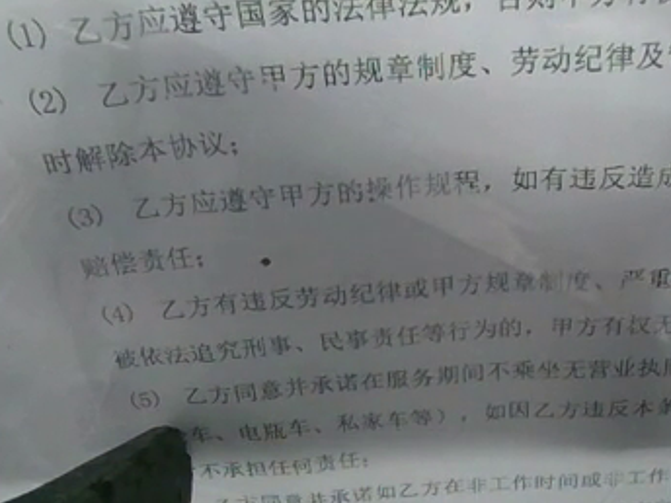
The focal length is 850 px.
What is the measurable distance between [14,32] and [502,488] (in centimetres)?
10.8

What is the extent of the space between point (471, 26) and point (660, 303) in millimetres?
55

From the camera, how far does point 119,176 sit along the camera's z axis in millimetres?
127

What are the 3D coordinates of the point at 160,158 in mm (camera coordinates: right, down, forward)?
(-24, -13, 126)

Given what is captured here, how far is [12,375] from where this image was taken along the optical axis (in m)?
0.145

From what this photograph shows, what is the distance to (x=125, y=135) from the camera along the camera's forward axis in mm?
124

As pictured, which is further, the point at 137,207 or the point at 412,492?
the point at 412,492

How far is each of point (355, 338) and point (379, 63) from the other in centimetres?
4.5

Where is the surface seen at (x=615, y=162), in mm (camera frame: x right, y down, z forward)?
(41, -13, 122)

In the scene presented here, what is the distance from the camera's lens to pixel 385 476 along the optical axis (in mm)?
153

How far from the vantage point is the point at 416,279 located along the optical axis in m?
0.133

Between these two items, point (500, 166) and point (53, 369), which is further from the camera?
point (53, 369)

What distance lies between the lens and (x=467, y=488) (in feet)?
0.505

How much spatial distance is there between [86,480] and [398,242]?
0.182 ft

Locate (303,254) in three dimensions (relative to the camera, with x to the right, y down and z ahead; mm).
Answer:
(-4, 1, 132)

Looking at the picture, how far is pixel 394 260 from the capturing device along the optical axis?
0.431 ft

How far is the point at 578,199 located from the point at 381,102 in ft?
0.107

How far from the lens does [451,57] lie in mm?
116

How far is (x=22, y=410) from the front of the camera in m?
0.148

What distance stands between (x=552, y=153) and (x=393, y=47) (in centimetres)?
2.7

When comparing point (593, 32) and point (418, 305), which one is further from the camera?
point (418, 305)
